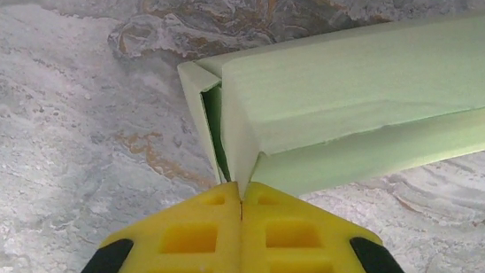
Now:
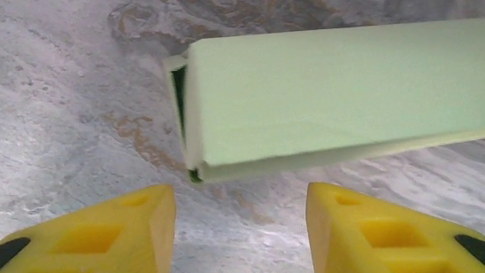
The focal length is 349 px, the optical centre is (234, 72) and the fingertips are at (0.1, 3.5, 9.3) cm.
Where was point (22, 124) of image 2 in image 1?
[39, 149]
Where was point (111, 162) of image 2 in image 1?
[126, 178]
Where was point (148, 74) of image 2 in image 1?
[153, 91]
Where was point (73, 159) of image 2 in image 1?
[90, 177]
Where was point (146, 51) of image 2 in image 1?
[149, 69]
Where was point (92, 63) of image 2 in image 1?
[97, 85]
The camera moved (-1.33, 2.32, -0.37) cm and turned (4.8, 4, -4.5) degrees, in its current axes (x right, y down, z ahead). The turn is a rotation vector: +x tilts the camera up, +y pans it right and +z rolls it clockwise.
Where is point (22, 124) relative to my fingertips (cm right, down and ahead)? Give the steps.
In image 1: (39, 149)
Lens distortion: small
Without the rotation = (39, 149) rotated by (-4.8, -4, 4.5) degrees = (-6, 167)
Disparity in y = 167 − 124 = 43 px
Pixels from centre = 167 − 72 = 95 px
Depth = (focal length × move down − pixels from centre × move ahead) / disparity = (349 × 2.32 − 95 × (-0.37)) / 43 = (809.68 − (-35.15)) / 43 = 844.83 / 43 = 19.6 cm
Right of the camera = (x − centre x) × depth / focal length = (22 − 234) × 19.6 / 349 = -11.9 cm
Down from the camera = (y − centre y) × depth / focal length = (124 − 72) × 19.6 / 349 = 2.9 cm
From the fingertips = (right, down, depth) − fingertips = (-11.9, 2.9, 19.6) − (0.1, 3.5, 9.3) = (-12.0, -0.6, 10.3) cm
Is that point where the fingertips would close? no
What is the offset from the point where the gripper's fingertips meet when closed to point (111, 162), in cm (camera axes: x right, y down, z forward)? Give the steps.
In image 1: (126, 178)
Lens distortion: small
Without the rotation = (126, 178) rotated by (-4.8, -4, 4.5) degrees = (85, 204)
Disparity in y = 204 − 162 = 42 px
Pixels from centre = 204 − 72 = 132 px
Depth = (focal length × move down − pixels from centre × move ahead) / disparity = (349 × 2.32 − 132 × (-0.37)) / 42 = (809.68 − (-48.84)) / 42 = 858.52 / 42 = 20.4 cm
Right of the camera = (x − centre x) × depth / focal length = (111 − 234) × 20.4 / 349 = -7.2 cm
Down from the camera = (y − centre y) × depth / focal length = (162 − 72) × 20.4 / 349 = 5.3 cm
From the fingertips = (right, down, depth) − fingertips = (-7.2, 5.3, 20.4) − (0.1, 3.5, 9.3) = (-7.3, 1.8, 11.1) cm
Is that point where the fingertips would close? no
